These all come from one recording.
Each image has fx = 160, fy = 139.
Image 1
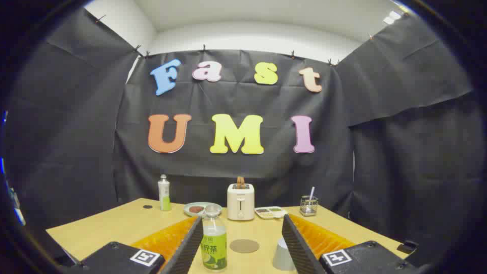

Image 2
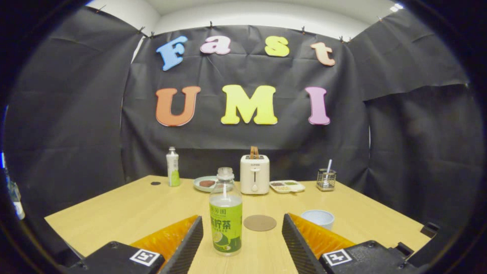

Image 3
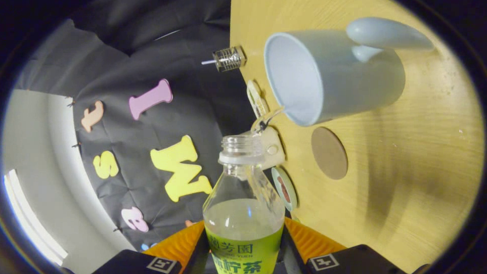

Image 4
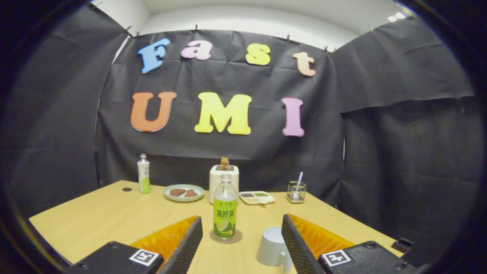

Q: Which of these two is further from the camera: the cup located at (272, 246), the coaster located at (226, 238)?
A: the coaster
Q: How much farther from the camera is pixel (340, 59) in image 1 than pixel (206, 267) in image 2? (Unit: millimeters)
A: 1167 mm
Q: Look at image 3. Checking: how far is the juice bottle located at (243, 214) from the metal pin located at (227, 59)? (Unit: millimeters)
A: 561 mm
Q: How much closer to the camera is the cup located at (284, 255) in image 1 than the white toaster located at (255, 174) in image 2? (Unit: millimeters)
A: 386 mm
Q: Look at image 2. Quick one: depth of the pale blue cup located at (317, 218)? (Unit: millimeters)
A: 267 mm
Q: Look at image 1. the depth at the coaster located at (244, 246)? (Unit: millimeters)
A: 394 mm
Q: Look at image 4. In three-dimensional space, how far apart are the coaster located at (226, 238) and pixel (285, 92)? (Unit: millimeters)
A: 1043 mm
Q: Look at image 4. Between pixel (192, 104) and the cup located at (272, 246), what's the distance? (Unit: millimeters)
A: 950 mm
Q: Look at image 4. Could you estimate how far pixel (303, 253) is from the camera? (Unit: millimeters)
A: 71 mm
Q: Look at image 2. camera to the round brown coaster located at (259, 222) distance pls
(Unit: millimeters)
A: 388 mm
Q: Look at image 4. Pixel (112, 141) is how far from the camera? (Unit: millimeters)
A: 807 mm
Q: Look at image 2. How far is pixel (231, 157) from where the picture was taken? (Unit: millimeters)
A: 952 mm
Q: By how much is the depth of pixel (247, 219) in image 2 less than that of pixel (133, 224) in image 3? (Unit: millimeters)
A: 462 mm
